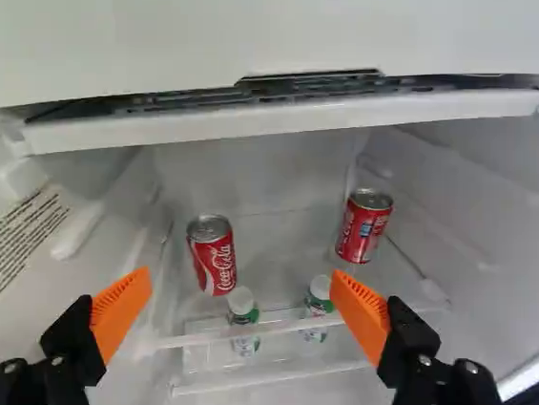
[request] From this photo, how wide is the red can at column 209, row 231? Measure in centimetres. Roughly is fine.
[reply] 5 centimetres
[request] What depth would a depth sensor at the camera report for the red can at column 209, row 231? Measure in centimetres. Roughly is fine.
[reply] 27 centimetres
[request] Along its longest axis, how long is the red can at column 209, row 231? Measure in centimetres. Roughly is fine.
[reply] 11 centimetres
[request] Report the point-to-point distance between the red can at column 209, row 231 and the fridge at column 101, row 115. Measure in centimetres. Roughly is fine.
[reply] 17 centimetres
